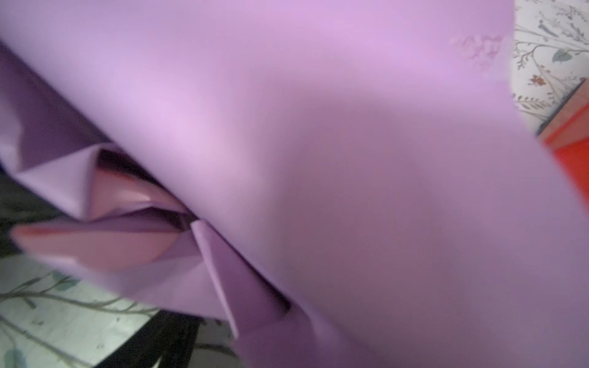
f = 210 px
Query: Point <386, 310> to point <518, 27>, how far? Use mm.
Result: 347 mm
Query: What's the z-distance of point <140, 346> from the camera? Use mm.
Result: 61 mm
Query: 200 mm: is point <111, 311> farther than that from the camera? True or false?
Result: false
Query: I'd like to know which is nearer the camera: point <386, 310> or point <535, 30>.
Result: point <386, 310>
